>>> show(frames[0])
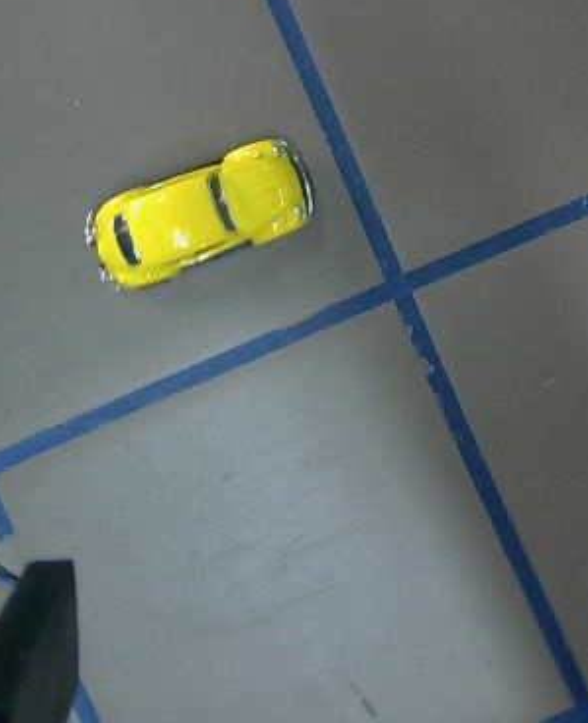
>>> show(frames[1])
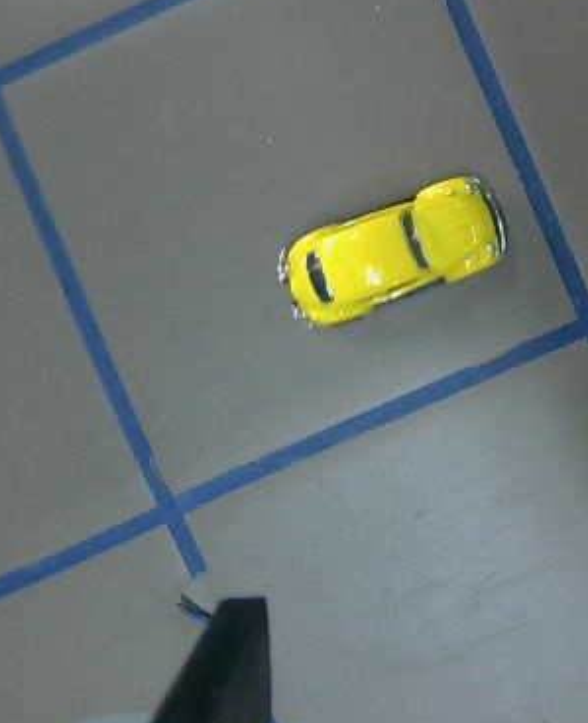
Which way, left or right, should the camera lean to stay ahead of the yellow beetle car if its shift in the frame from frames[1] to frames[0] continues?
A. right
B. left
B
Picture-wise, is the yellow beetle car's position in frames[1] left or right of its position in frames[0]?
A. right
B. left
A
